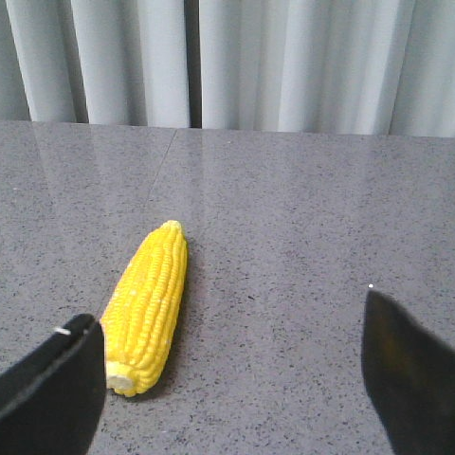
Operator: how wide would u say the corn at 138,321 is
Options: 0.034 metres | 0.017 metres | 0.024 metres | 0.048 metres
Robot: 0.048 metres
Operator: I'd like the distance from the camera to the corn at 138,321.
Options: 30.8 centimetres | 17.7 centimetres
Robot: 30.8 centimetres
